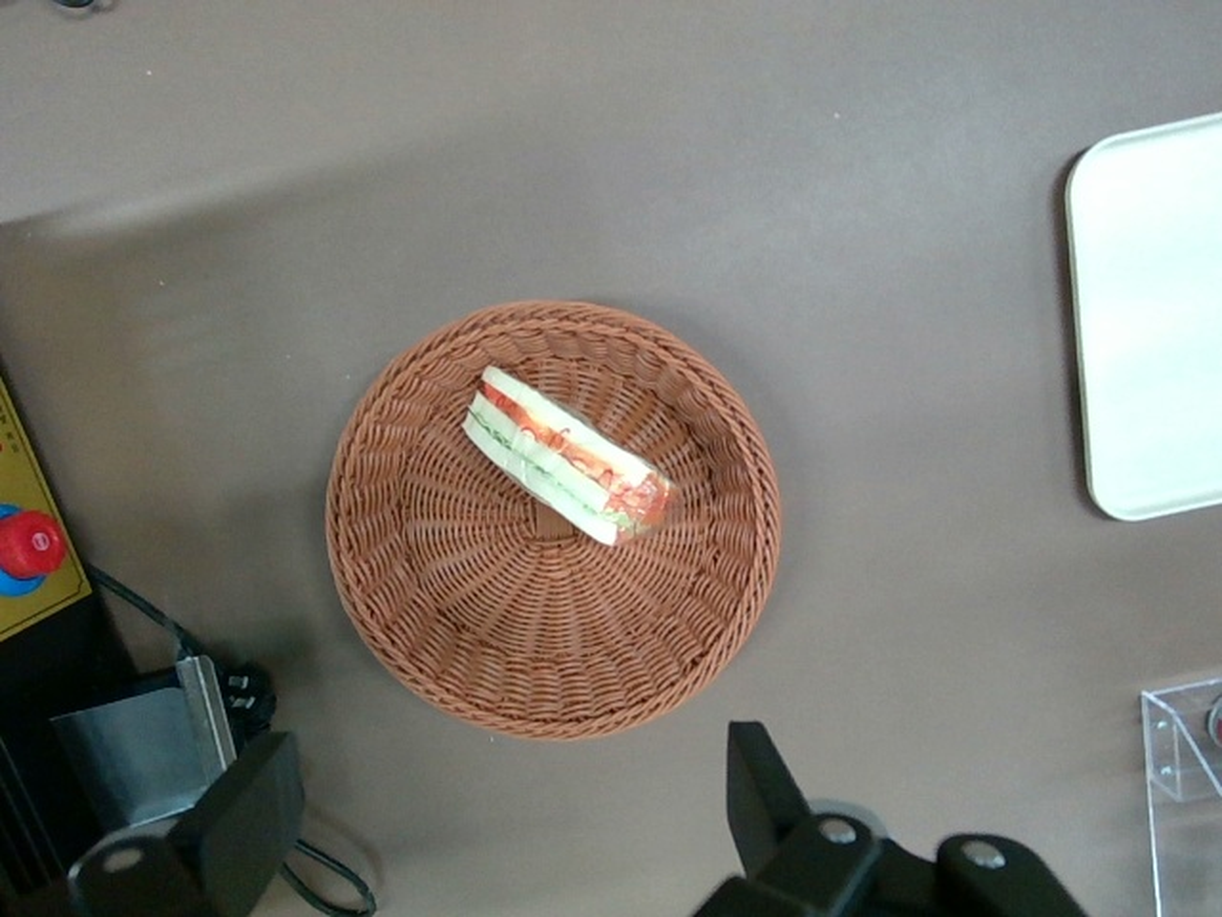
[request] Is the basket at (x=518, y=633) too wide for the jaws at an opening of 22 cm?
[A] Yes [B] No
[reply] A
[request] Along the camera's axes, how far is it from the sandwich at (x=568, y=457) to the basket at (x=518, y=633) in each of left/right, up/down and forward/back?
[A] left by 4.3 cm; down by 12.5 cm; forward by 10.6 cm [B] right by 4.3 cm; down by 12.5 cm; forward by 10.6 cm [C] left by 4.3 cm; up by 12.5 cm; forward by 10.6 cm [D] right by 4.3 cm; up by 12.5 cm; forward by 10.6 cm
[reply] A
